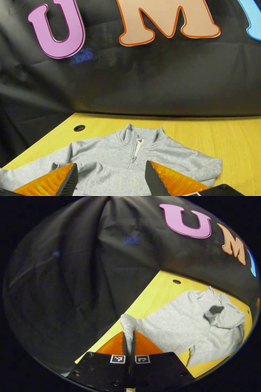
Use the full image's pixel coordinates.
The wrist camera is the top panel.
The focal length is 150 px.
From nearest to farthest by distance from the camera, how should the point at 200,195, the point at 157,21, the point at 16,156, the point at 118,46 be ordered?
the point at 200,195, the point at 157,21, the point at 118,46, the point at 16,156

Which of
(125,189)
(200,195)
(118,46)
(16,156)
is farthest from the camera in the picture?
(16,156)

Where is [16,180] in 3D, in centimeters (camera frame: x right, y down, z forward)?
(-32.8, 28.2, 25.5)

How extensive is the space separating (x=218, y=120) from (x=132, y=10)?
1.835 feet

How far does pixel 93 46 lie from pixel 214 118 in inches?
22.62

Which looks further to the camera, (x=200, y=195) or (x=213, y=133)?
(x=213, y=133)

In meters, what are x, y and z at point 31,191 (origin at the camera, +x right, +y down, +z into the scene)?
(-0.070, 0.080, 0.065)

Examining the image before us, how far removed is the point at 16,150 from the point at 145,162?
903 millimetres

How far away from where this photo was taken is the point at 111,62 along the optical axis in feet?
1.724

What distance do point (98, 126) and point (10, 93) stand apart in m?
0.523

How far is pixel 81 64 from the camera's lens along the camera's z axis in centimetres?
54.1

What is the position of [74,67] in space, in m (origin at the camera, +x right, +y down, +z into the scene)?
(-0.227, -0.146, 0.548)

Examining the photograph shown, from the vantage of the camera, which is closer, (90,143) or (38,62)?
(90,143)

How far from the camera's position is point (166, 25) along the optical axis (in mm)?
419

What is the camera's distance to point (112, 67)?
534mm

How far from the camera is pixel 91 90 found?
60.0 cm

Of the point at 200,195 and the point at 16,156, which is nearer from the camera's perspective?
the point at 200,195

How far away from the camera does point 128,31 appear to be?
45.3 cm

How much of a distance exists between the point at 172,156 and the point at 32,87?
2.208ft

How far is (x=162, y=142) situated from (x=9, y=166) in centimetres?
54.8

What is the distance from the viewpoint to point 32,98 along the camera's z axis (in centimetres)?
60.1

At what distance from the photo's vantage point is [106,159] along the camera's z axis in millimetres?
376

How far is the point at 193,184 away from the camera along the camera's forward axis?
8.9 cm
